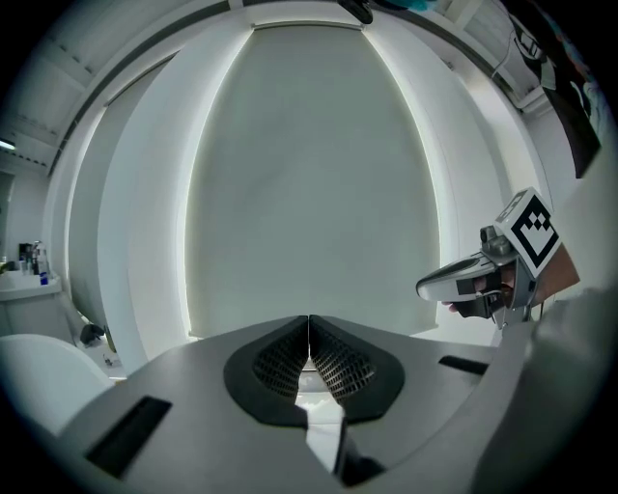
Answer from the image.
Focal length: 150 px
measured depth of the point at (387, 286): 15.1 inches
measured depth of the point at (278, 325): 3.5 inches
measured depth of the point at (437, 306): 14.8 inches
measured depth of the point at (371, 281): 15.0 inches
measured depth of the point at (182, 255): 14.7 inches
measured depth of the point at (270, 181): 14.8 inches
